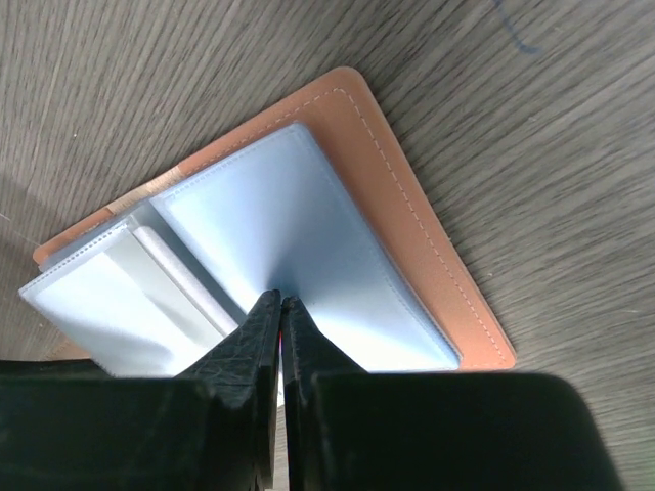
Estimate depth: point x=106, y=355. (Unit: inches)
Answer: 6.8 in
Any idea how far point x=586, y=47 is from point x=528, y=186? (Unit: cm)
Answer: 3.0 cm
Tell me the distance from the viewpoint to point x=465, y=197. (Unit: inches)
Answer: 4.3 in
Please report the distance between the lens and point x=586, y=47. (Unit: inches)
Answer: 3.3 in
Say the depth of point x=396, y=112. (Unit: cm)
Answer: 10.1 cm
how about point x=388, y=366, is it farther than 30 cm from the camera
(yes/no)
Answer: no
